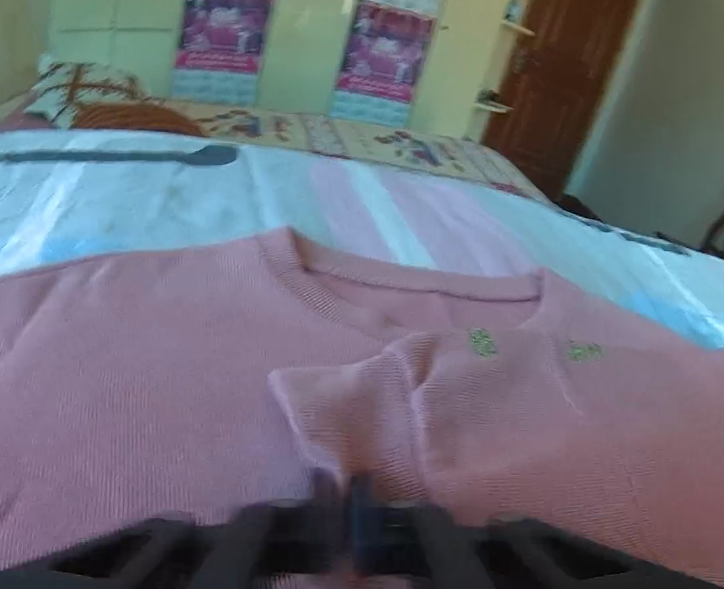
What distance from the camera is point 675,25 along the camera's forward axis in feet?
7.979

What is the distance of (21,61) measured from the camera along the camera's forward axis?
1.369m

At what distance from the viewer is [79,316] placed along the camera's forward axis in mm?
179

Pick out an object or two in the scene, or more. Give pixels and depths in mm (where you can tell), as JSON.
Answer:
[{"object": "postered wardrobe", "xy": [302, 6], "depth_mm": 1934}, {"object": "pillow", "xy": [105, 102]}, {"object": "pink knit sweater", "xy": [79, 401], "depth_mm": 146}, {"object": "brown door", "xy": [565, 46], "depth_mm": 2756}]

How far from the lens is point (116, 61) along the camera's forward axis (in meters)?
1.829

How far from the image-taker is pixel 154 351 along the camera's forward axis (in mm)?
175

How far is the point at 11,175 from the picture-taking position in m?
0.272

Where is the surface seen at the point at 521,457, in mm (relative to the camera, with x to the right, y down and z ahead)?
(63, 62, 180)

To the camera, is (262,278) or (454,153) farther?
(454,153)

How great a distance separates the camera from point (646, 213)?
2.804 metres

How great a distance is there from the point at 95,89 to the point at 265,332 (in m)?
1.349

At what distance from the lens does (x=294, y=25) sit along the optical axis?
77.86 inches

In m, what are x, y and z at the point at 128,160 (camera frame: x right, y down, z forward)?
(-0.167, -0.103, 0.323)

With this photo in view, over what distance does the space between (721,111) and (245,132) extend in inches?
104.61

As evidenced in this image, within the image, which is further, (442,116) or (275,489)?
(442,116)

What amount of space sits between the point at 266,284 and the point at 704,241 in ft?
9.529

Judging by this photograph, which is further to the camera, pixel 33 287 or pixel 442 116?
pixel 442 116

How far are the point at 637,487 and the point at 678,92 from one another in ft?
10.877
